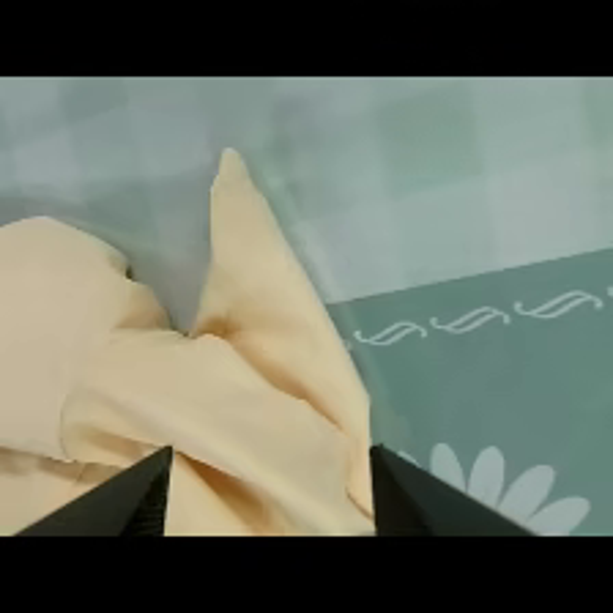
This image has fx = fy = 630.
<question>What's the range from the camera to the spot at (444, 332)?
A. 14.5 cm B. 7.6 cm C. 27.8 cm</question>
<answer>C</answer>
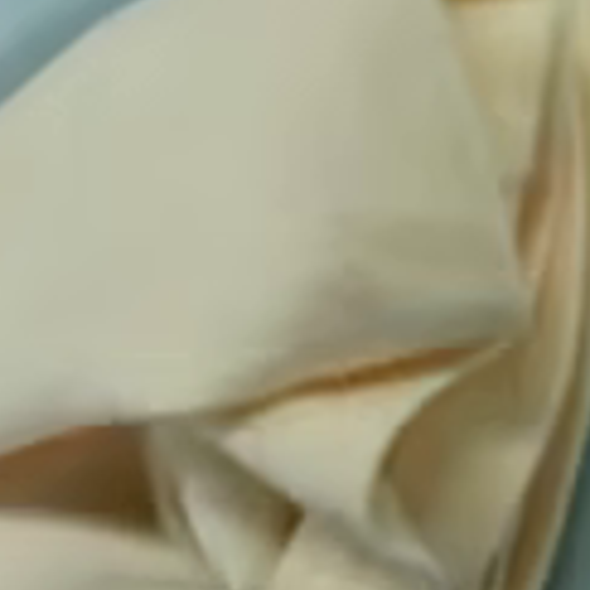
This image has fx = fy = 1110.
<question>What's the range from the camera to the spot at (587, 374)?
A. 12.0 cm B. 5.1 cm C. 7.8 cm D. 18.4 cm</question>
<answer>A</answer>
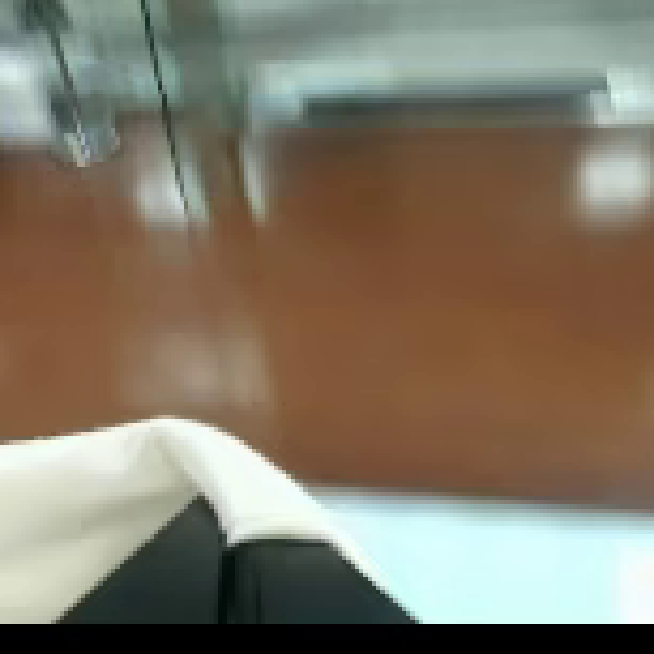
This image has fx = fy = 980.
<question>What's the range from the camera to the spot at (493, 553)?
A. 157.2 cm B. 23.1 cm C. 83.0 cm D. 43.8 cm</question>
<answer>C</answer>
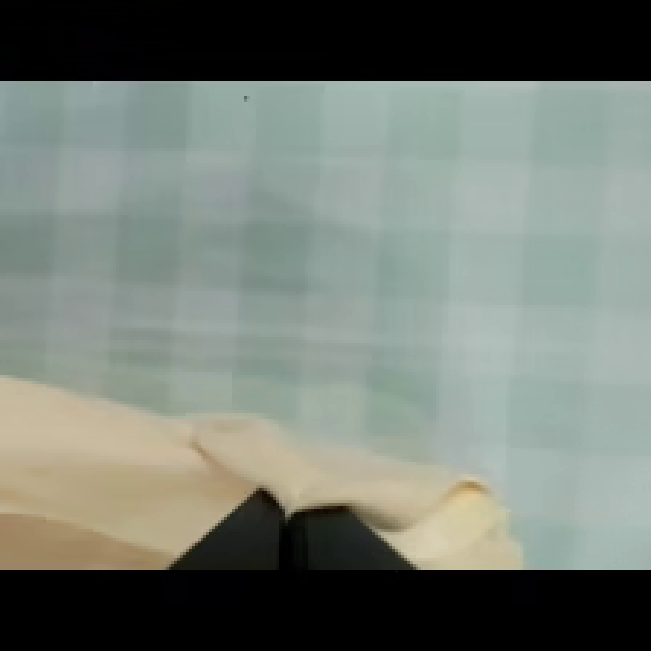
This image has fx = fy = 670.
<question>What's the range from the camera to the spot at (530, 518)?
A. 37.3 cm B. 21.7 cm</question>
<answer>A</answer>
